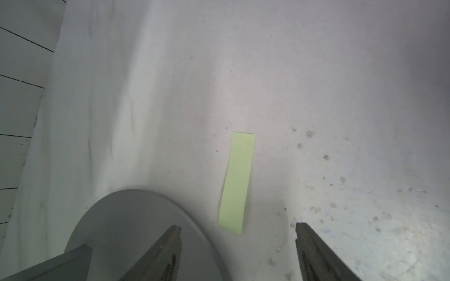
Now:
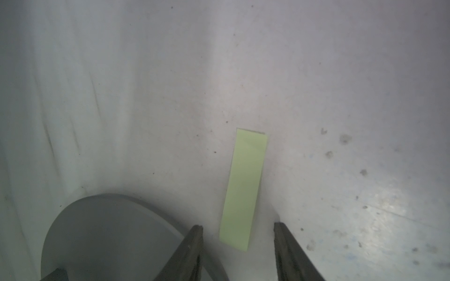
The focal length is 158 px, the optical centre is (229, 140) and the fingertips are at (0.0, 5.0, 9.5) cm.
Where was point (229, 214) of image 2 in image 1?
[226, 201]
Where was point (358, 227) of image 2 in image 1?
[328, 202]
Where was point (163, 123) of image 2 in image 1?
[179, 132]
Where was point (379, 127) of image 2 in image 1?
[331, 123]
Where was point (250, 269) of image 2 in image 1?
[245, 252]
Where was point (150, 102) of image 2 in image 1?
[171, 118]
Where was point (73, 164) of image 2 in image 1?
[104, 170]
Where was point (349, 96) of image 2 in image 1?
[308, 105]
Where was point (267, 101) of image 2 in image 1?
[254, 111]
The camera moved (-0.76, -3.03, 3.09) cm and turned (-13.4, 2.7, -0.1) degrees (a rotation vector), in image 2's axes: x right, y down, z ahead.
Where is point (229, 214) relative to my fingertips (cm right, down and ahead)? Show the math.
In image 1: (226, 201)
Lens distortion: small
Without the rotation = (226, 201) rotated by (13.4, -2.7, 0.1) degrees = (219, 161)
Parallax in y = 161 − 214 = -53 px
Pixels from centre = 161 − 140 = 21 px
Depth = (focal length × move down − pixels from centre × move ahead) ÷ parallax = (158 × (-3.03) − 21 × 3.09) ÷ (-53) = (-478.74 − 64.89) ÷ (-53) = -543.63 ÷ (-53) = 10.3 cm
Right of the camera ≈ 0.0 cm
Down from the camera ≈ 4.5 cm
From the fingertips = (right, down, depth) − fingertips = (0.0, 4.5, 10.3) − (0.0, 5.0, 9.5) = (0.0, -0.5, 0.8) cm
If I closed now, would that point be between the fingertips? maybe
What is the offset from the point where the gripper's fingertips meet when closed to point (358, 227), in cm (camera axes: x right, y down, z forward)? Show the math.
In image 1: (328, 202)
Lens distortion: small
Without the rotation = (328, 202) rotated by (13.4, -2.7, 0.1) degrees = (312, 161)
Parallax in y = 161 − 227 = -66 px
Pixels from centre = 161 − 140 = 21 px
Depth = (focal length × move down − pixels from centre × move ahead) ÷ parallax = (158 × (-3.03) − 21 × 3.09) ÷ (-66) = (-478.74 − 64.89) ÷ (-66) = -543.63 ÷ (-66) = 8.2 cm
Right of the camera ≈ 6.7 cm
Down from the camera ≈ 4.3 cm
From the fingertips = (right, down, depth) − fingertips = (6.7, 4.3, 8.2) − (0.0, 5.0, 9.5) = (6.7, -0.7, -1.3) cm
If I closed now, would that point be between the fingertips? no
